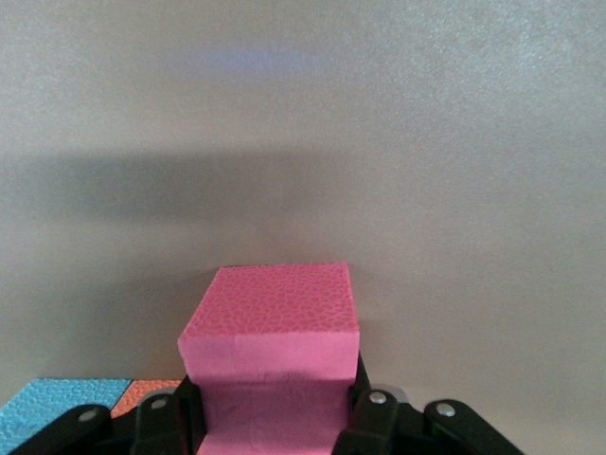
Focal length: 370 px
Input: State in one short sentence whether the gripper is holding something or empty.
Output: The gripper is holding something between its fingers.
Input: Depth reading at the red block seen at 272,322? (Unit: millimetres)
Output: Depth: 121 millimetres.
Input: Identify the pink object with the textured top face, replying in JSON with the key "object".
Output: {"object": "foam block"}
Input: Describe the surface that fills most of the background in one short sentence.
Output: It is a plain, smooth grey surface with a slight sheen and some soft shadows.
